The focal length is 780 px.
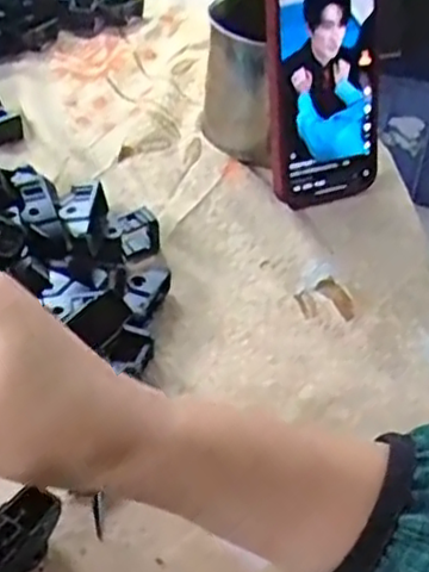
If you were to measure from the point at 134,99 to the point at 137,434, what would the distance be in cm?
40.5

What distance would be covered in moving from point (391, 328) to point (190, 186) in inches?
6.79

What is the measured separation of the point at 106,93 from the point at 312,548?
43.3 centimetres

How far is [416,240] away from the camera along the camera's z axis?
0.508 meters

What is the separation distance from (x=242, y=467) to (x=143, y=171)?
313mm

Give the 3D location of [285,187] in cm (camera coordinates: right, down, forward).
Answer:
(4.6, -6.3, 50.8)

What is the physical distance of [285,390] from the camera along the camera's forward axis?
39.3 centimetres

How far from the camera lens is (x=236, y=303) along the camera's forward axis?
44.1cm

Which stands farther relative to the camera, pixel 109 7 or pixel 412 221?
pixel 109 7

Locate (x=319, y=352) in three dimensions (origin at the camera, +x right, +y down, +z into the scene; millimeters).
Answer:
(56, 35, 416)

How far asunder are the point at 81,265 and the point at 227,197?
132 millimetres

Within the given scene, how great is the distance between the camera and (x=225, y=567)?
31.5 cm

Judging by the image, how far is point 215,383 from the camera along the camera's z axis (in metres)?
0.395

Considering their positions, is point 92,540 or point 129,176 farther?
point 129,176

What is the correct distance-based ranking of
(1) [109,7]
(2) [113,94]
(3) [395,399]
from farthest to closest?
(1) [109,7] → (2) [113,94] → (3) [395,399]

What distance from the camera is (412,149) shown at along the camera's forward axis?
6.537 ft

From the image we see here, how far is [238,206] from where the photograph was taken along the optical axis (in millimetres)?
510

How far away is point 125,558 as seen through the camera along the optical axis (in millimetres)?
317

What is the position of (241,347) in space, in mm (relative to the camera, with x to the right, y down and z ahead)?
(14, 33, 415)

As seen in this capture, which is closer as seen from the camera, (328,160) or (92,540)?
(92,540)

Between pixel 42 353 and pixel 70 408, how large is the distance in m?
0.020

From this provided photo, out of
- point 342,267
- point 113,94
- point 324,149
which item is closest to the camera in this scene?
point 342,267

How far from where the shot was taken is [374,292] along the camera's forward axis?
0.449 m
